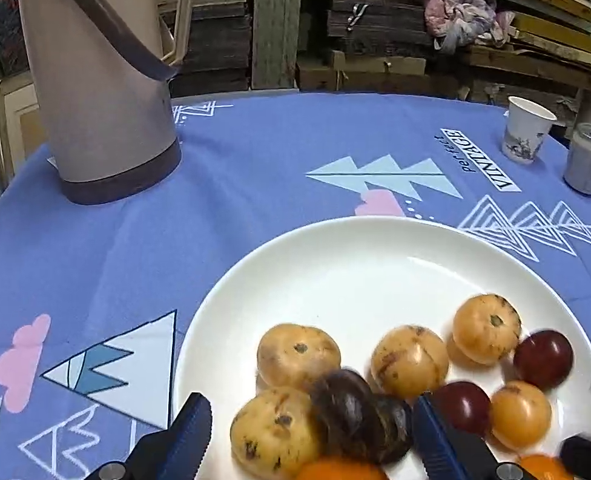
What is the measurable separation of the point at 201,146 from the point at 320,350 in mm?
351

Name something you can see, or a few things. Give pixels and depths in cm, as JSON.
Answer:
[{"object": "paper cup", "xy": [525, 132], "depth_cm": 42.8}, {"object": "can", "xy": [588, 160], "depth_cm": 37.8}, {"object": "white plate", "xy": [372, 249], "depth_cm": 26.9}, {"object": "tall beige thermos", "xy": [99, 60], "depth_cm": 28.9}, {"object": "dark brown fruit", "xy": [347, 411], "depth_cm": 13.0}]

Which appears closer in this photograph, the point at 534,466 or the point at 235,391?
the point at 534,466

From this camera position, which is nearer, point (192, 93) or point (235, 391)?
point (235, 391)

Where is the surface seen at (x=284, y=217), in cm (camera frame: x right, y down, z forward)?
(-1.0, -2.0, 33.6)

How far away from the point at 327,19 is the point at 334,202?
3.639 ft

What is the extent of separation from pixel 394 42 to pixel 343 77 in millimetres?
235

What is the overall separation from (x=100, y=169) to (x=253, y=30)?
1059mm

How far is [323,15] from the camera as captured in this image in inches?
48.21

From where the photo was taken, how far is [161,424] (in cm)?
18.7

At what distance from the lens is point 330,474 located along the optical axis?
0.409ft

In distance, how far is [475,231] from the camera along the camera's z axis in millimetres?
326

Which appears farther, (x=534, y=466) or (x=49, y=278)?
(x=49, y=278)

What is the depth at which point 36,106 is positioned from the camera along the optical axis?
1051mm

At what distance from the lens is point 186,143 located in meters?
0.468

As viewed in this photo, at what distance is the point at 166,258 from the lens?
298mm

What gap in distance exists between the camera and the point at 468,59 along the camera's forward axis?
3.705 ft

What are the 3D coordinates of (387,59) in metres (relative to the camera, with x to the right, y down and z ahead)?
(0.327, -0.682, 1.243)
